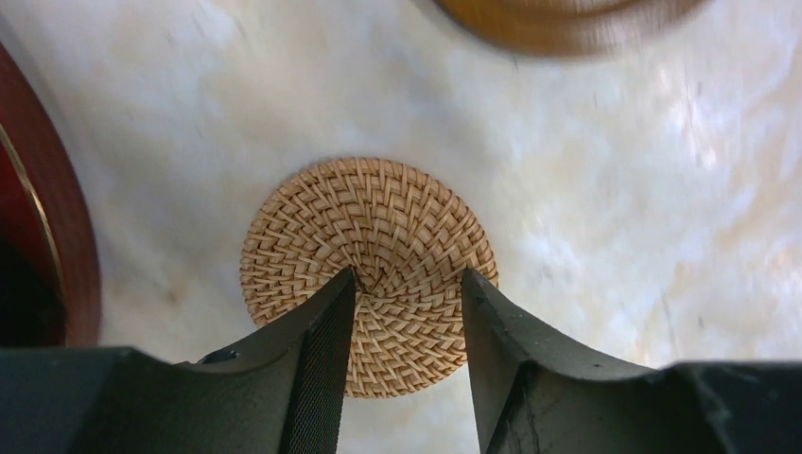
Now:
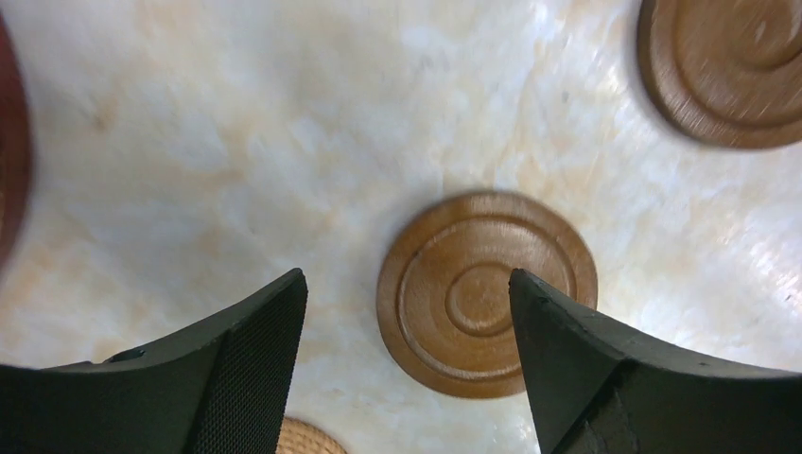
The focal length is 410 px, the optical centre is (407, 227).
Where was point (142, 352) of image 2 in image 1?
on the gripper
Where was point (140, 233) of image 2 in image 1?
hidden
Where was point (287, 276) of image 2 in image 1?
on the gripper
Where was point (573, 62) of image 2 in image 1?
[719, 288]
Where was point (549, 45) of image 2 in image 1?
[693, 268]
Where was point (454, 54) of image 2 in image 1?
[579, 268]
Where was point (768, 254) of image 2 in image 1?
out of view
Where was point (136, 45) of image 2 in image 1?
[218, 226]
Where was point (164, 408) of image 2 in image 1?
on the gripper
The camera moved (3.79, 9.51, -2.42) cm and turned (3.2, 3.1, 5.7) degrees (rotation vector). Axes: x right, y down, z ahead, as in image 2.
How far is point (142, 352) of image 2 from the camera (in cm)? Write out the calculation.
Same point in image 1: it moves with the camera, so can't triangulate
Estimated depth ~ 7.6 cm
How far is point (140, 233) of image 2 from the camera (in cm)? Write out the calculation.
Same point in image 1: hidden, so can't triangulate
Estimated depth ~ 19.7 cm
